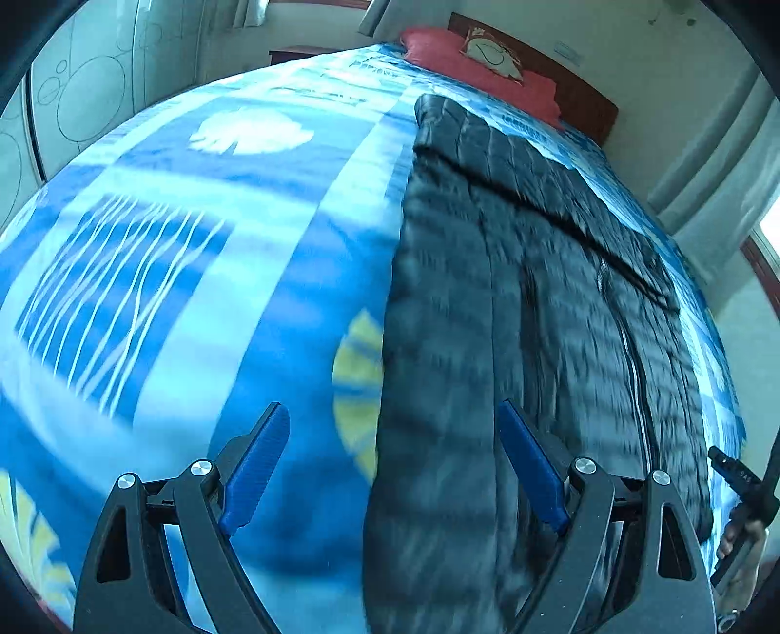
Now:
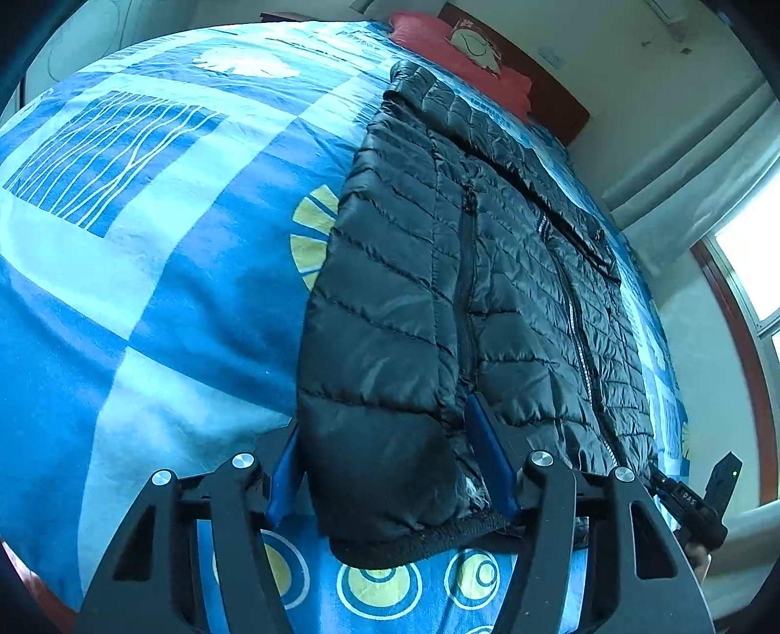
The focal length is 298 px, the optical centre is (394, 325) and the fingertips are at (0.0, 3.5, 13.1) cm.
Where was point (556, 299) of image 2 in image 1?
[621, 376]
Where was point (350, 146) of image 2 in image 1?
[385, 240]
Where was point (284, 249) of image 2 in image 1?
[328, 423]
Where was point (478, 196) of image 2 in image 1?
[537, 277]
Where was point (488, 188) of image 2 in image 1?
[546, 258]
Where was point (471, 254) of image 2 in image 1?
[533, 379]
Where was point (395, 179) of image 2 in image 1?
[442, 296]
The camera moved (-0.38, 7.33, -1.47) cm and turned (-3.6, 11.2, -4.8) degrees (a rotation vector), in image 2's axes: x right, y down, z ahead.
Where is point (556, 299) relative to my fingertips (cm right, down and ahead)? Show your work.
Match in image 1: (621, 376)
Lens distortion: too large to triangulate
Depth by eye ≈ 25.9 cm
Right of the camera ≈ 15.8 cm
Down from the camera ≈ -2.6 cm
From the fingertips = (right, down, depth) − fingertips = (15.8, -2.6, 25.9) − (0.0, 3.5, 13.1) = (15.8, -6.1, 12.8) cm
Would closing now pinch that exact spot? no
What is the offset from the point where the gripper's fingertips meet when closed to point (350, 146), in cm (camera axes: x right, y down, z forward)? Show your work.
Match in image 1: (385, 240)
Lens distortion: too large to triangulate
Depth by eye ≈ 21.9 cm
Right of the camera ≈ -3.8 cm
Down from the camera ≈ -15.3 cm
From the fingertips = (right, down, depth) − fingertips = (-3.8, -15.3, 21.9) − (0.0, 3.5, 13.1) = (-3.8, -18.8, 8.8) cm
Would closing now pinch that exact spot? no
